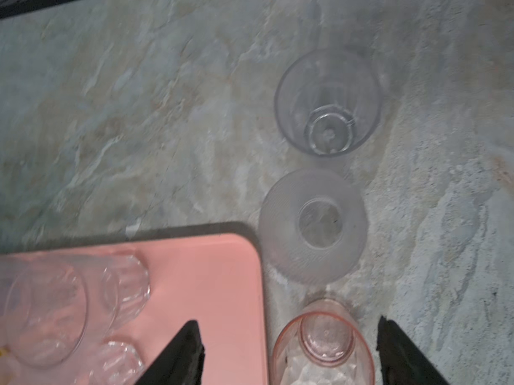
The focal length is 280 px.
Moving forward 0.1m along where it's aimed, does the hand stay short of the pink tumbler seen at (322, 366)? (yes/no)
No.
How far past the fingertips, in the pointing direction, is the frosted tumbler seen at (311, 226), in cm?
18.5
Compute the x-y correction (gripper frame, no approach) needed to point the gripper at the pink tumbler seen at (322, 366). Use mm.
29 to the right; 130 down
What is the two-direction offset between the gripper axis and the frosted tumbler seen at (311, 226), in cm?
2.8 to the right; 9.3 down
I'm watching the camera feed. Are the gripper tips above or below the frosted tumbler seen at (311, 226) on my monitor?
Below.
